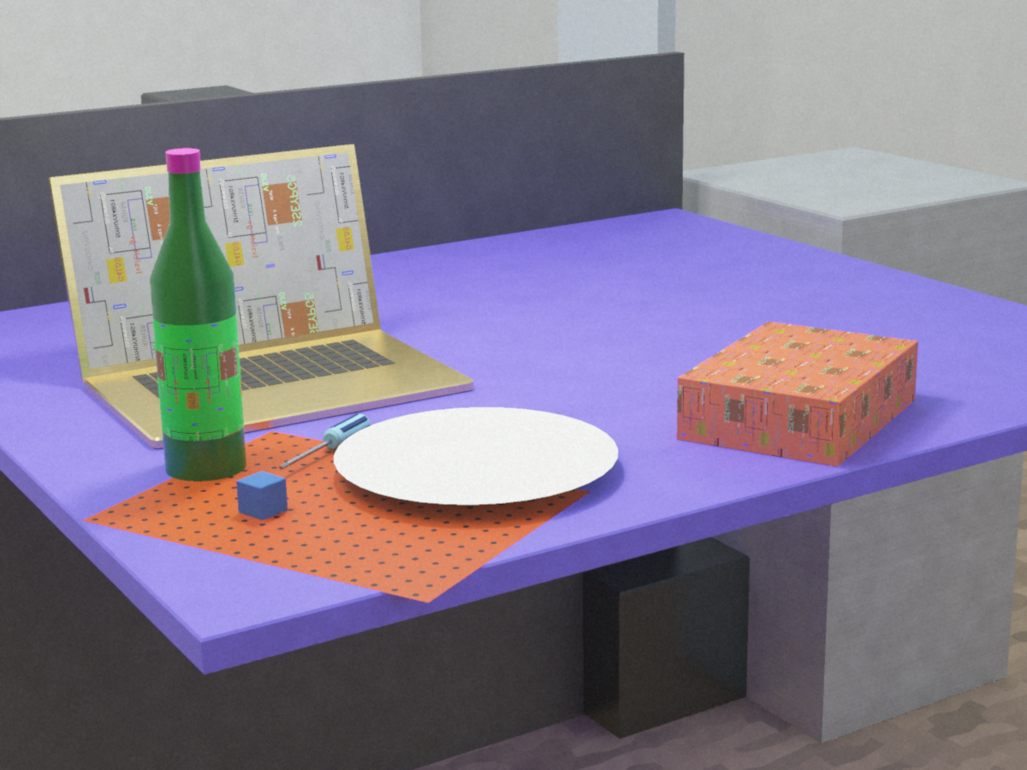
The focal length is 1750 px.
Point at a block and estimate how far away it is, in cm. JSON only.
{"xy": [262, 495], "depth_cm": 152.2}
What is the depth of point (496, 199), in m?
2.564
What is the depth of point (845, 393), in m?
1.635
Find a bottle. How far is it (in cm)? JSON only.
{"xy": [196, 337], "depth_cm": 158.1}
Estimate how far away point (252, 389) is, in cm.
184.9
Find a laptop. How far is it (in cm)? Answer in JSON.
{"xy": [280, 289], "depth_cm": 200.3}
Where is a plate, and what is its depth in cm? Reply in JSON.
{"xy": [476, 455], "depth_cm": 166.5}
